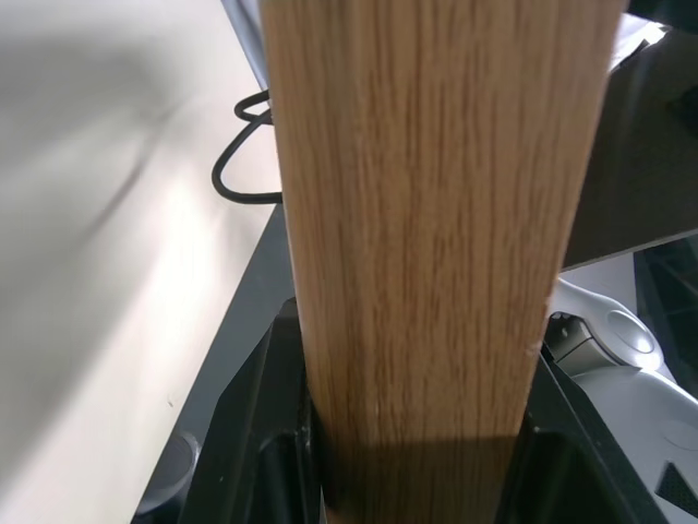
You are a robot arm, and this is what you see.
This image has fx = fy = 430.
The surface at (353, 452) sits 0.062 m from the camera.
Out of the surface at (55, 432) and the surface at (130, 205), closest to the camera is the surface at (55, 432).
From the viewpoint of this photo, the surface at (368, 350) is 0.055 m away.
